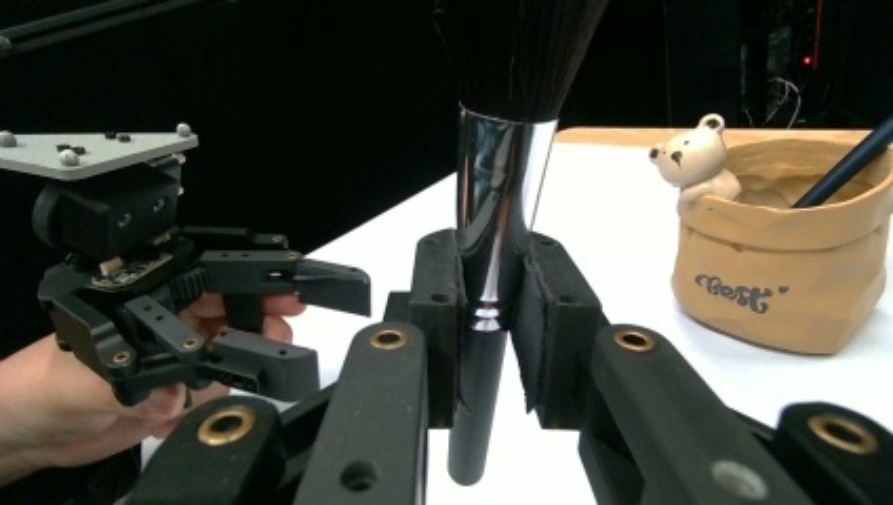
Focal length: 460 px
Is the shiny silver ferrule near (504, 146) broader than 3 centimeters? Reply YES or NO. NO
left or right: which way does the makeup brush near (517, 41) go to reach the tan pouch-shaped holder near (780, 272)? right
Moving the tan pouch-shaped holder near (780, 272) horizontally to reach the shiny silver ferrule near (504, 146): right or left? left
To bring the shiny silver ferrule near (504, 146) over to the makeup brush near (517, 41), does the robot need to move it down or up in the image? up
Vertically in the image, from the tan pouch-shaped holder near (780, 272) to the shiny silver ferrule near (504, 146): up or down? up
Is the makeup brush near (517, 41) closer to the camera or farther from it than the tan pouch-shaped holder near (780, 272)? closer
